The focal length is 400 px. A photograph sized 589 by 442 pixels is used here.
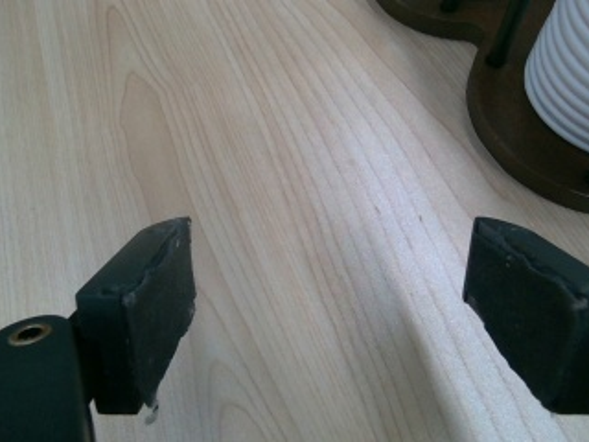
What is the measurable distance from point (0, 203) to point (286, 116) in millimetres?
144

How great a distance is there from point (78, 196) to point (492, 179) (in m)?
0.184

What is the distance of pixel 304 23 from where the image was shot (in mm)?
211

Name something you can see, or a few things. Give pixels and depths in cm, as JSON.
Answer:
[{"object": "cup holder", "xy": [553, 137], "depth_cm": 15.2}]

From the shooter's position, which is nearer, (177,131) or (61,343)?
(61,343)

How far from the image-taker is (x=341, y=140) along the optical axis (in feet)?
0.586

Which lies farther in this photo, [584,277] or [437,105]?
[437,105]

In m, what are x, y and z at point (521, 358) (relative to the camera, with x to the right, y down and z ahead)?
(0.044, 0.027, 0.077)

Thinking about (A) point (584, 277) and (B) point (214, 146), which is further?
(B) point (214, 146)

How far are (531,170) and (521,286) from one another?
0.094 meters

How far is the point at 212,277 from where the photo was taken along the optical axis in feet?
0.533

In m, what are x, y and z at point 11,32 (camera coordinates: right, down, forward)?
(-0.173, -0.116, 0.245)

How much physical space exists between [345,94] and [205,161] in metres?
0.073

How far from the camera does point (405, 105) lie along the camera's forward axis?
7.12 inches

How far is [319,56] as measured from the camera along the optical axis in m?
0.200

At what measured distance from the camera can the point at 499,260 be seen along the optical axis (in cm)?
8.2

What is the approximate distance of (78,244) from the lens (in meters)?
0.178

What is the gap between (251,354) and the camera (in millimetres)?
148
